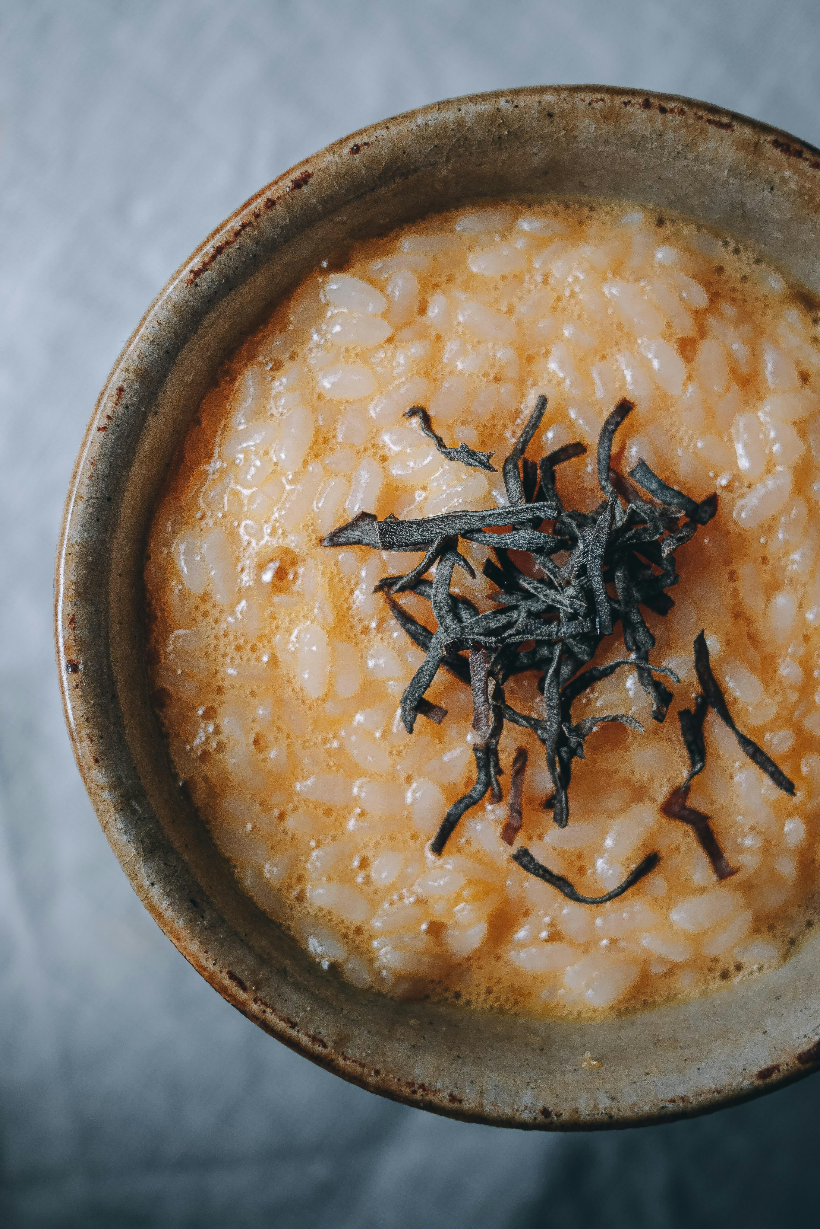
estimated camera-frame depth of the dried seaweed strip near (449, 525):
11.8 cm
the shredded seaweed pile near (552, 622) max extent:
5.7 cm
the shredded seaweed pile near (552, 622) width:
3.8 cm
